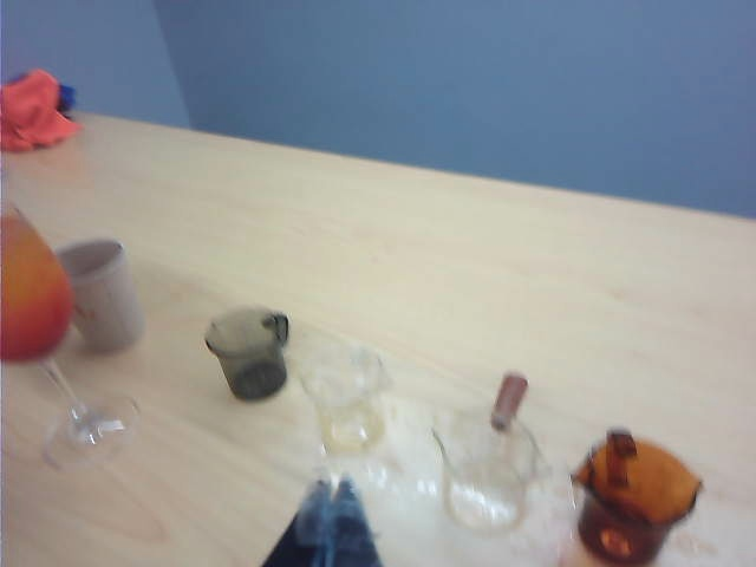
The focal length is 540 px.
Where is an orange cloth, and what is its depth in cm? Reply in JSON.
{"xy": [32, 110], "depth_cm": 98.6}
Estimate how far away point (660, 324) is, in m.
0.499
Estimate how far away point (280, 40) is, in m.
2.024
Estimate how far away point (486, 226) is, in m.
0.655
